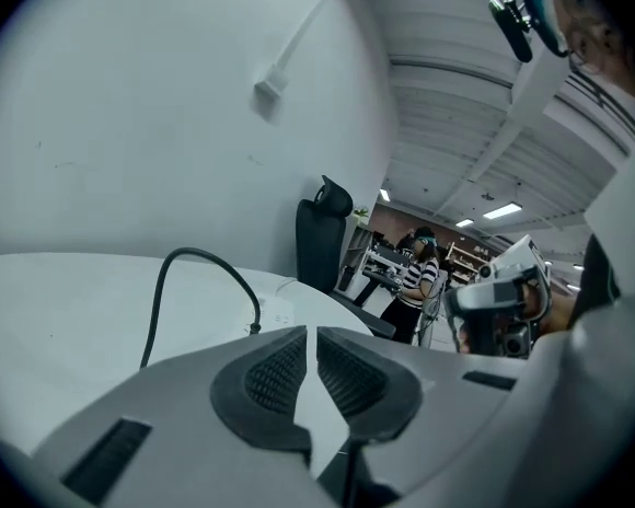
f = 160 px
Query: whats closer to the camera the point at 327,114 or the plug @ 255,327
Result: The nearer one is the plug @ 255,327.
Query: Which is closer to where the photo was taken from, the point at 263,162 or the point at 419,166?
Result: The point at 263,162 is nearer.
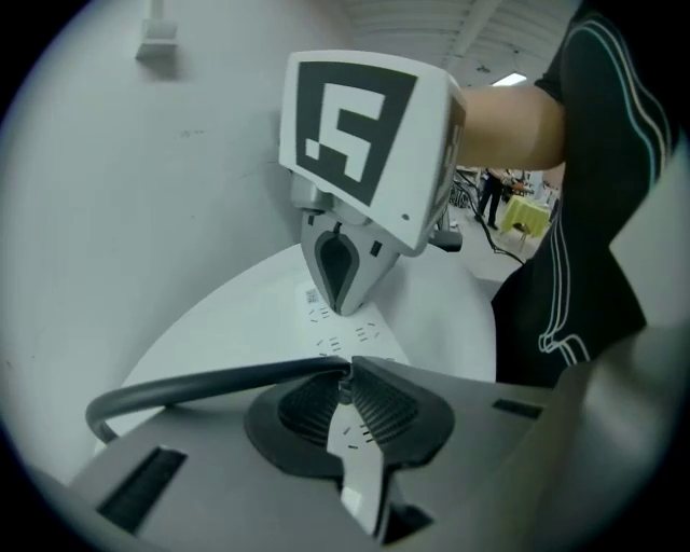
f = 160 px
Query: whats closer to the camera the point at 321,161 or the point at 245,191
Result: The nearer one is the point at 321,161.
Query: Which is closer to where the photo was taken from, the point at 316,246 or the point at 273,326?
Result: The point at 316,246 is nearer.
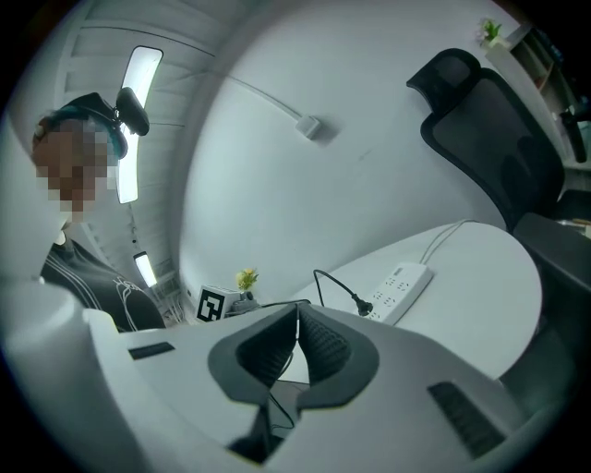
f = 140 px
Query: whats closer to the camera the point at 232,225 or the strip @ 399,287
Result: The nearer one is the strip @ 399,287.
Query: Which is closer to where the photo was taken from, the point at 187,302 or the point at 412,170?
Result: The point at 412,170 is nearer.
